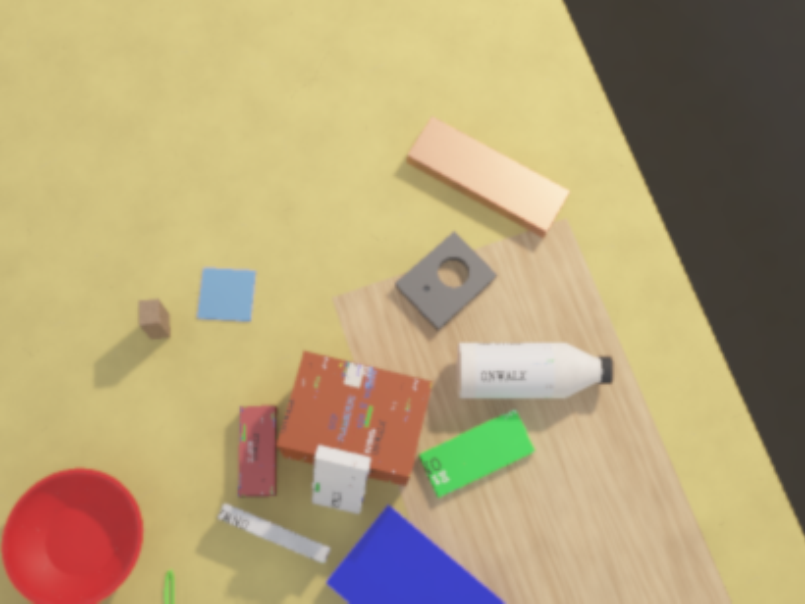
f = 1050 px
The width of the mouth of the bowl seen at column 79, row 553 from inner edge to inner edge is 12.2 cm.
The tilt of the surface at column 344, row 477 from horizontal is 75°.
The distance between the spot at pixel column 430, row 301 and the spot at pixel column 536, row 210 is 15.6 cm.
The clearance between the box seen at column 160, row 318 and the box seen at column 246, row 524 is 18.6 cm.
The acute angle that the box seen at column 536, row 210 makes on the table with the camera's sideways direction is 30°.
